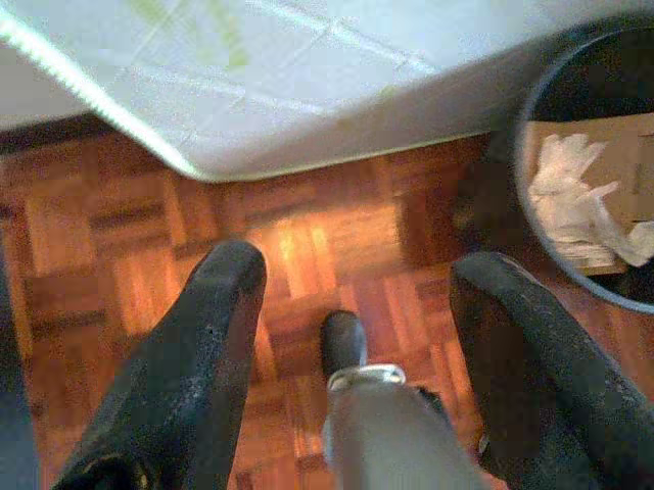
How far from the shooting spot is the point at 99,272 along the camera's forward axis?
0.670 metres

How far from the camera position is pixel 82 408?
64.2cm

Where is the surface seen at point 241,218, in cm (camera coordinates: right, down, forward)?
(-14.2, -4.1, 66.8)

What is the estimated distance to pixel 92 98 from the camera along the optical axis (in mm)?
301

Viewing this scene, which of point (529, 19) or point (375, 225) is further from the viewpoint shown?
point (375, 225)

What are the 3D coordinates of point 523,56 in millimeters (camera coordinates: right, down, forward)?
(196, -191, 420)

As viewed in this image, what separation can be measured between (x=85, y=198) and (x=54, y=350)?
0.247m

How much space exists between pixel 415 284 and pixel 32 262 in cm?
62.0

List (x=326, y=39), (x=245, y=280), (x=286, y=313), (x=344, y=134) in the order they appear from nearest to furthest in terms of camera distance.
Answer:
(x=245, y=280)
(x=326, y=39)
(x=344, y=134)
(x=286, y=313)

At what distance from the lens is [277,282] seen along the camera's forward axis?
26.18 inches

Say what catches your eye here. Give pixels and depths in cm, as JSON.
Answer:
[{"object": "bin", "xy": [589, 164], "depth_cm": 50.6}]

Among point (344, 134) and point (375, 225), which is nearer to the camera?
point (344, 134)

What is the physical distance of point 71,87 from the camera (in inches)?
11.14

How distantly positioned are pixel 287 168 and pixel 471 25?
0.341m

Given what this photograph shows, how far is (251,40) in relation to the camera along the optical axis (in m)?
0.278

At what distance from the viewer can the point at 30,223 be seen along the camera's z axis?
2.228 feet

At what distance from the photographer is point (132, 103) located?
0.322 meters

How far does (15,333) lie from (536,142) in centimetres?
81.4
